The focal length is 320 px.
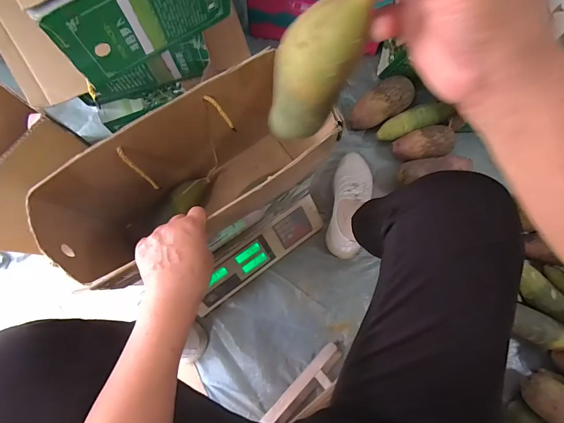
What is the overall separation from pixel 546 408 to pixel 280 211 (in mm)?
631

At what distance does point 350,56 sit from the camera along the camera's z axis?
0.697 feet

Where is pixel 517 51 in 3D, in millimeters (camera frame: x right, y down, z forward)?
(116, -79, 157)

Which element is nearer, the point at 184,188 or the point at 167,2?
the point at 167,2

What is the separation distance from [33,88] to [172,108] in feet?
0.894

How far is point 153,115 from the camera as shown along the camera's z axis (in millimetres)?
403

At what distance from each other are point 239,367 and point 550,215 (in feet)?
2.066

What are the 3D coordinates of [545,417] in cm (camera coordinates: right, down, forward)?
(50.1, 39.3, 60.6)

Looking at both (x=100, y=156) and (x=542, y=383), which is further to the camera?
(x=542, y=383)

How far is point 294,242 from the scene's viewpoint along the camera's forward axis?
71.2 cm

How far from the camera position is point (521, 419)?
2.071ft

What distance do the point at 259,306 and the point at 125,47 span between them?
1.767 feet

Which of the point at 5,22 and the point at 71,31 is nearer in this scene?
the point at 71,31

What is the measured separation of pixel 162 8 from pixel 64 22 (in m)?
0.128

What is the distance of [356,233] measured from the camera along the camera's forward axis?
0.561 meters

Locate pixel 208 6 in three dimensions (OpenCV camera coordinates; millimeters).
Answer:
(-115, -321, 499)

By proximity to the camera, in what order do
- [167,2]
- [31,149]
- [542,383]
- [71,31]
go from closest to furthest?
[71,31] < [167,2] < [31,149] < [542,383]

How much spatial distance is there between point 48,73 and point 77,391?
1.611ft

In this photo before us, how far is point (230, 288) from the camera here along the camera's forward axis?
2.233 feet

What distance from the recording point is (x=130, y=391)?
10.28 inches

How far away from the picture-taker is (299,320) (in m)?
0.691

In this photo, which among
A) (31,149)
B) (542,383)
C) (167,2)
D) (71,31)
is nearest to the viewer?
(71,31)

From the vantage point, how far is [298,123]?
303mm
